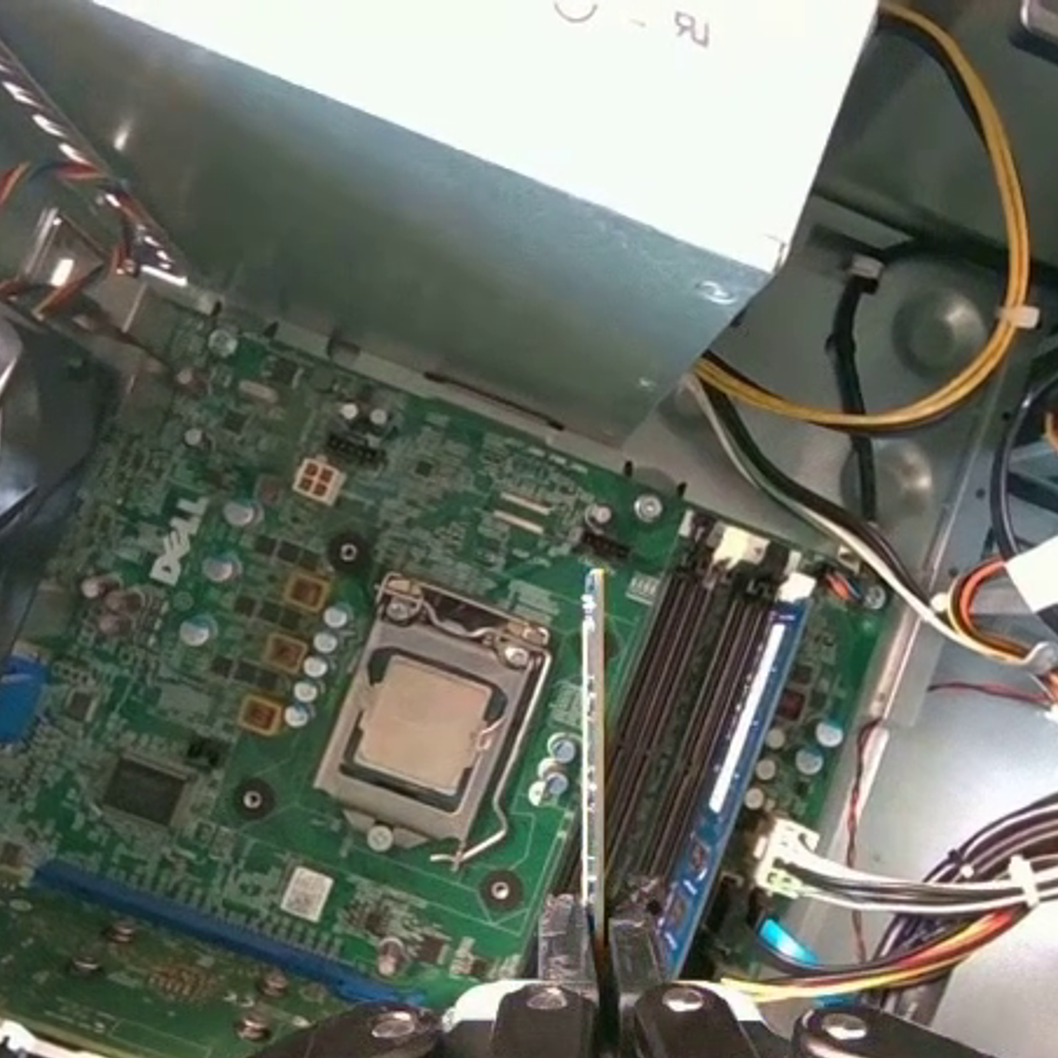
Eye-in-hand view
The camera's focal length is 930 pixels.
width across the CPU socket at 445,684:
5.0 cm
